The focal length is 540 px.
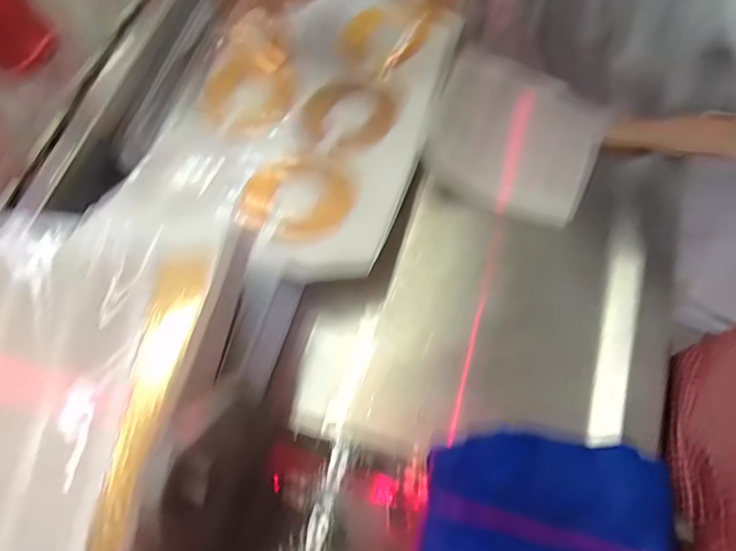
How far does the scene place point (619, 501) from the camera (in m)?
0.28

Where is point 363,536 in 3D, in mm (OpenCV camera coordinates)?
(-3, 157, 320)

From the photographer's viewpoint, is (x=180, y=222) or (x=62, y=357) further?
(x=180, y=222)

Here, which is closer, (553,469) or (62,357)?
(553,469)

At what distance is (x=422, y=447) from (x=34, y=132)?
418 millimetres

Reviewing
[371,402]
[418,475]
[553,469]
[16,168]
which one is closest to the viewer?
[553,469]

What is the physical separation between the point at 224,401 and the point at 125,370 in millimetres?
108

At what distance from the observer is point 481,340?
0.38 m

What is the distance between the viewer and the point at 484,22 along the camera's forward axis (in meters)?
0.37

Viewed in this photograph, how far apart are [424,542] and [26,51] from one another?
0.54 metres

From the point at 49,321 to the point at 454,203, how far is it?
296 mm

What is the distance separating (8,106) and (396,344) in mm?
395

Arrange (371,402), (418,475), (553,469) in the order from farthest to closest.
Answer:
(371,402)
(418,475)
(553,469)

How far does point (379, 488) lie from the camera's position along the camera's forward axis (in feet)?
1.08

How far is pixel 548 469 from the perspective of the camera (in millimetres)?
295

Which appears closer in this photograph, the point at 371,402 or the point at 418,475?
the point at 418,475

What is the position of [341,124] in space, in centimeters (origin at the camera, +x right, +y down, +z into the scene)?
(-2.2, -12.7, 45.9)

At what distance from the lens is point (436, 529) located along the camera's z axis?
0.29 m

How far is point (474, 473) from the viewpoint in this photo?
0.987 ft

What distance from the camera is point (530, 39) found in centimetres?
36.4

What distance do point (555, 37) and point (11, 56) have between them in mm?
478

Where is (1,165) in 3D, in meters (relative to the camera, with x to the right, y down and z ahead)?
(-0.306, -0.092, 0.459)

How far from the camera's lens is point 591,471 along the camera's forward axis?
0.951 ft
